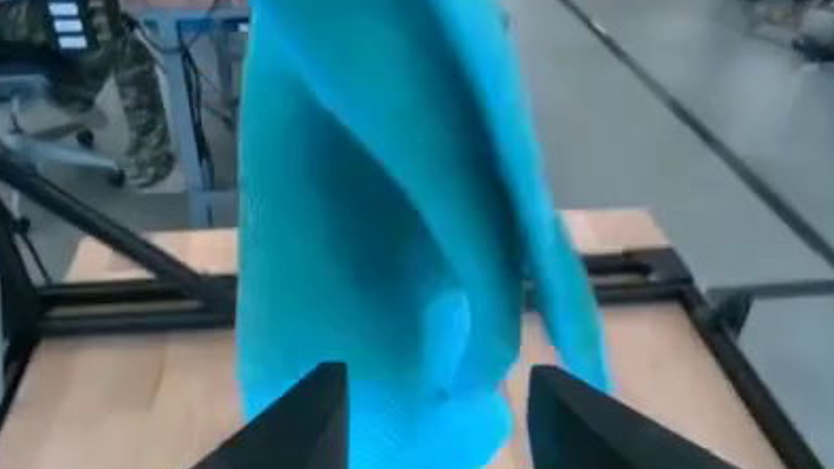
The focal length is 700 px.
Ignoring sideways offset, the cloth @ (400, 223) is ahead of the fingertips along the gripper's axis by 0.042 meters.
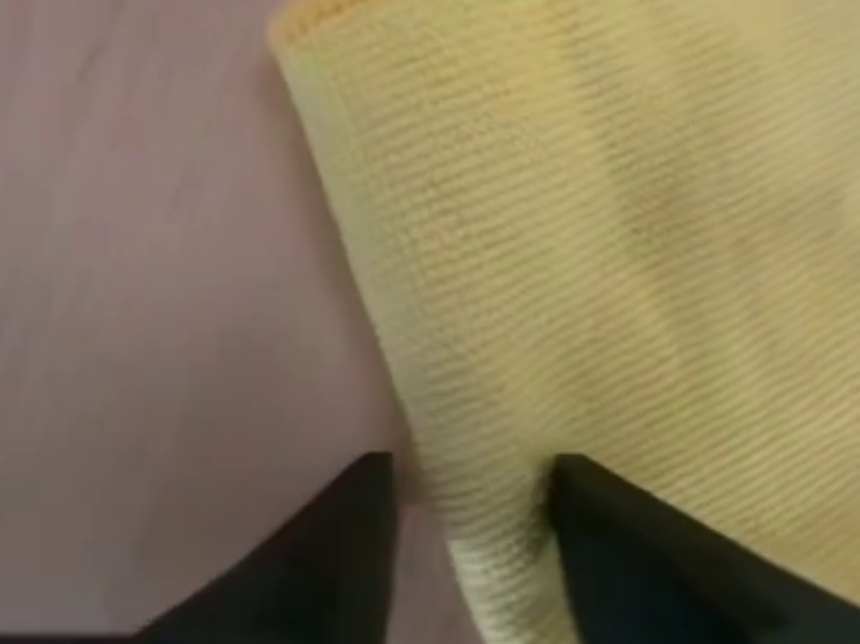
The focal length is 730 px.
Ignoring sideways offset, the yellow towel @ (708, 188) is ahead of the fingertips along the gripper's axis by 0.019 meters.
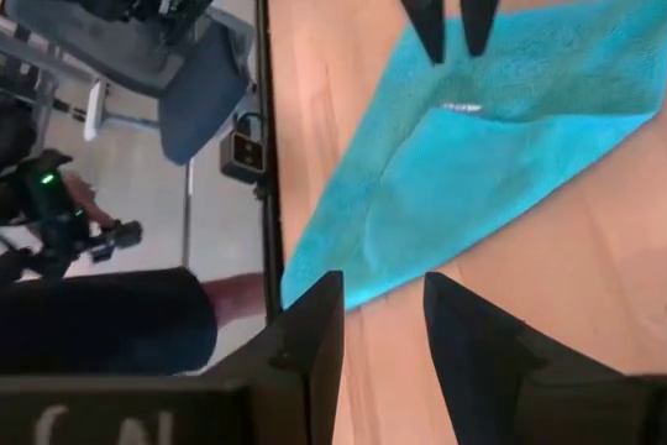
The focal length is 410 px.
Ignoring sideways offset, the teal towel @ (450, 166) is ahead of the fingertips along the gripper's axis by 0.212 meters.
